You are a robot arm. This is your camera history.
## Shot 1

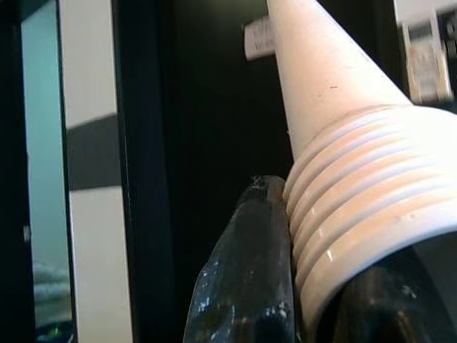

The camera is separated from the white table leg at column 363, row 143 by 7 centimetres.
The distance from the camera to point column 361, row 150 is 7 centimetres.
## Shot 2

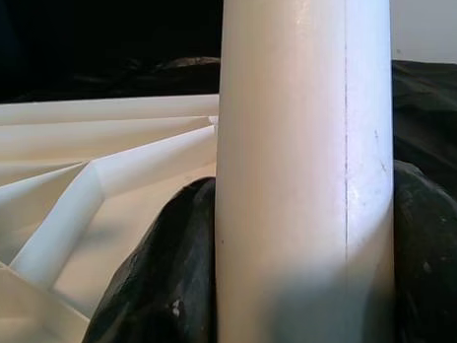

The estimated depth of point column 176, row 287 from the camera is 6 centimetres.
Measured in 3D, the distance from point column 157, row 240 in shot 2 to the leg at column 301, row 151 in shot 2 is 3 centimetres.
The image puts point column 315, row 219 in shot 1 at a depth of 6 centimetres.
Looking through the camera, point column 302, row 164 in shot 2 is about 7 centimetres away.
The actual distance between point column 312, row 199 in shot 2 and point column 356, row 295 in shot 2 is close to 2 centimetres.
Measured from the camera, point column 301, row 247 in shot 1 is 7 centimetres away.
